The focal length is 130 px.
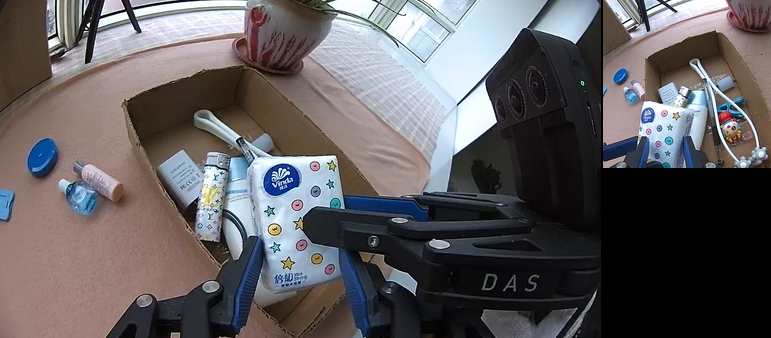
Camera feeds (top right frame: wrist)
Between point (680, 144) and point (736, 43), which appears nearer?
point (680, 144)

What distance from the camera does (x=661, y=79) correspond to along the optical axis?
12.03 inches

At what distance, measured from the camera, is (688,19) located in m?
0.429

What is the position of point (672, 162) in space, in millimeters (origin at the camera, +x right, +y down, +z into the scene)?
(-11, 68, 102)

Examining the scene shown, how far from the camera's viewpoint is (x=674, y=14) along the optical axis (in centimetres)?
49.0

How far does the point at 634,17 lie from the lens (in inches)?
20.35

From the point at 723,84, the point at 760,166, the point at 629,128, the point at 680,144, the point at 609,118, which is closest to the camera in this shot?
the point at 680,144

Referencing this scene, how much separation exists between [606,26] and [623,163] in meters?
0.527

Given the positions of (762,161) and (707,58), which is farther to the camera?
(707,58)

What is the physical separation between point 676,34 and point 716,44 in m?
0.162

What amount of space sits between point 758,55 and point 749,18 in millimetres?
98

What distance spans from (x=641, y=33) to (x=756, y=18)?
15.99 inches

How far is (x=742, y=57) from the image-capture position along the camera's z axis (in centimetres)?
28.7

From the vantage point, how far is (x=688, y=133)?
0.117 metres

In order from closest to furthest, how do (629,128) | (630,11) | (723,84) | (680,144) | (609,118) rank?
(680,144)
(723,84)
(629,128)
(609,118)
(630,11)

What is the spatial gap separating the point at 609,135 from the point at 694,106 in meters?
0.227

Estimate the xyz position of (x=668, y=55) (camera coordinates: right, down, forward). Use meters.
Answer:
(-0.038, -0.062, 0.283)

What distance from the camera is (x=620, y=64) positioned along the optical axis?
0.407 metres

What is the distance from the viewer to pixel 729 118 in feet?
0.649

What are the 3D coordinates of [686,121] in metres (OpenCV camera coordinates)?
(0.000, 0.032, 0.112)

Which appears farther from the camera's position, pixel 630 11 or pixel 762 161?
pixel 630 11

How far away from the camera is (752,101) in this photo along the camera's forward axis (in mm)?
199
